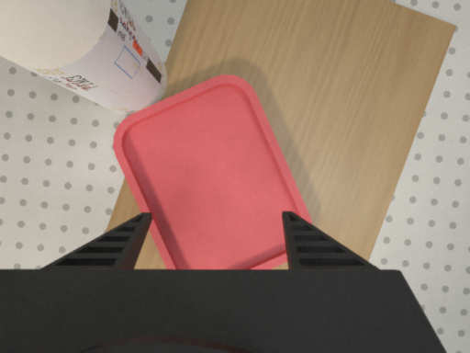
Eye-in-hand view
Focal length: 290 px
offset from gripper axis to the bottle	Left 6.1 cm / up 6.7 cm.
finger alignment to the spot at [87, 231]	Left 12.4 cm / down 8.6 cm.
the tray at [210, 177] distance from viewpoint	25.0 cm.
